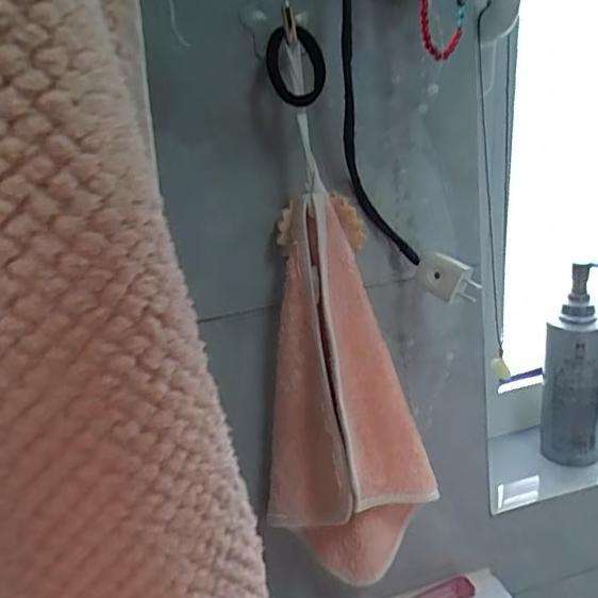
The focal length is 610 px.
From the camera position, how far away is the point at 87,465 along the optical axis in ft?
0.491

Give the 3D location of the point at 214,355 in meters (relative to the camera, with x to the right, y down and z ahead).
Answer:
(-0.075, 0.051, 0.546)

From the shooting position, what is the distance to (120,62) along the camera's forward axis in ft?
0.649

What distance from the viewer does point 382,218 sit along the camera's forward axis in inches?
21.00

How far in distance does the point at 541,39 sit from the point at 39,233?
2.101 feet

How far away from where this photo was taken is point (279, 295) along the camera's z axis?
1.767 ft

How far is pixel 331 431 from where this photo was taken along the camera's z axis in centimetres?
48.3

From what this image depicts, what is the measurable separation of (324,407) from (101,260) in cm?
36.7

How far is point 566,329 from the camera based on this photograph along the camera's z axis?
682mm

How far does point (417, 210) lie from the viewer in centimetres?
55.2

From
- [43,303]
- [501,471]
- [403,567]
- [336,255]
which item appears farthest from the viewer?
[501,471]

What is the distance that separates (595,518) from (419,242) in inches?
15.88

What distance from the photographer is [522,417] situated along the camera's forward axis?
0.780m

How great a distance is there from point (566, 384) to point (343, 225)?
36.7cm

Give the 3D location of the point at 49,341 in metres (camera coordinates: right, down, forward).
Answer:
(-0.057, 0.010, 0.139)

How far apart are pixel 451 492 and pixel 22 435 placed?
1.881 ft

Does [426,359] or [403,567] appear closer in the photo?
[426,359]

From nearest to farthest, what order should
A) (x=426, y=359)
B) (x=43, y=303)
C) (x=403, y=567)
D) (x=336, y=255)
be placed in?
(x=43, y=303)
(x=336, y=255)
(x=426, y=359)
(x=403, y=567)

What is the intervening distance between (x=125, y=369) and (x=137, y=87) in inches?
4.07

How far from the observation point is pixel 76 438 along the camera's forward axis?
0.147 m

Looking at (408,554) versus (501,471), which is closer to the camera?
(408,554)

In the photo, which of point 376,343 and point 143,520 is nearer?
point 143,520

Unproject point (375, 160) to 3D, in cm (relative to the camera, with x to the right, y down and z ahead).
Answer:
(6.3, -11.6, 50.9)
